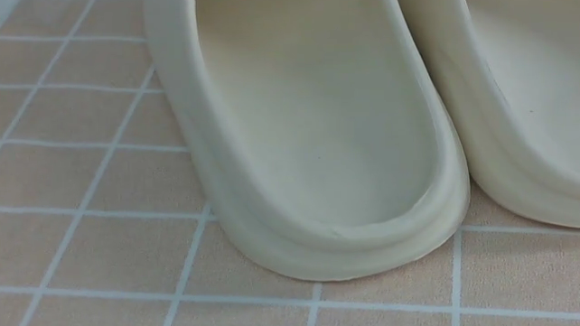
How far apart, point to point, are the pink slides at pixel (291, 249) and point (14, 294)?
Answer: Pink slides not found
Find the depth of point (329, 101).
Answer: Roughly 13.3 inches
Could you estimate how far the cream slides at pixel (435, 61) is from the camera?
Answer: Roughly 13.0 inches
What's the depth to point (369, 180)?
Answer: Roughly 11.8 inches
